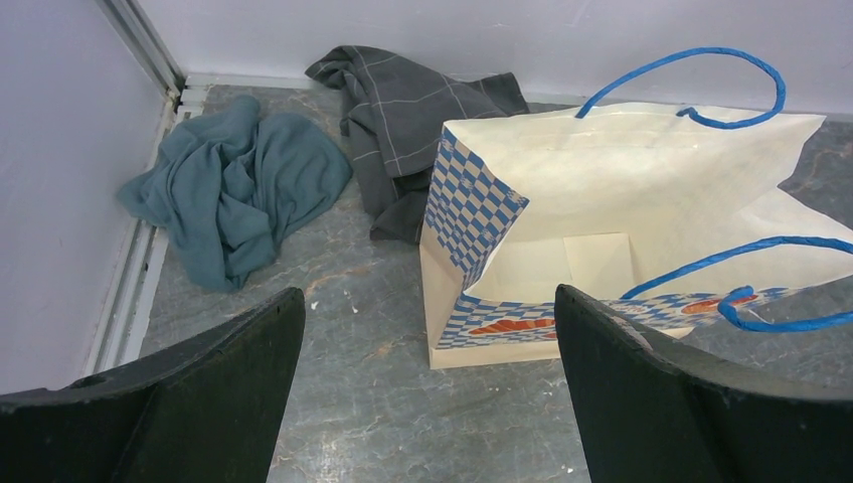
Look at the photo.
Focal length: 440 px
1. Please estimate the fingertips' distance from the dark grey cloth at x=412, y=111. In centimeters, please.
43.7 cm
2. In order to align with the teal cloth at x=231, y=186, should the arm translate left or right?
left
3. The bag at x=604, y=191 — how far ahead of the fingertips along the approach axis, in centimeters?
21.8 cm
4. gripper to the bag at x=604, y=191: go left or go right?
right
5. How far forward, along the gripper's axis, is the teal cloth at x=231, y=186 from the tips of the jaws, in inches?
10.8 in
